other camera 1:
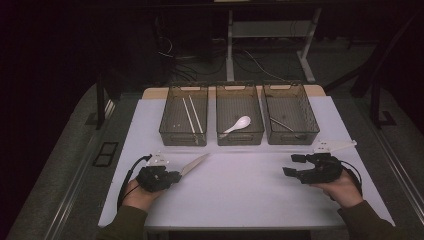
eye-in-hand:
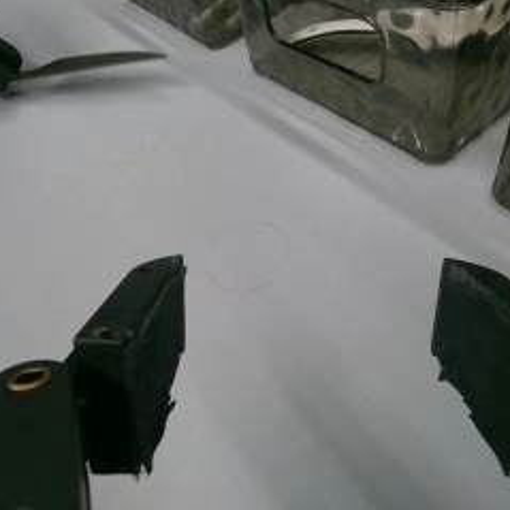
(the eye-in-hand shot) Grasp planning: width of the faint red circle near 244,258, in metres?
About 0.038 m.

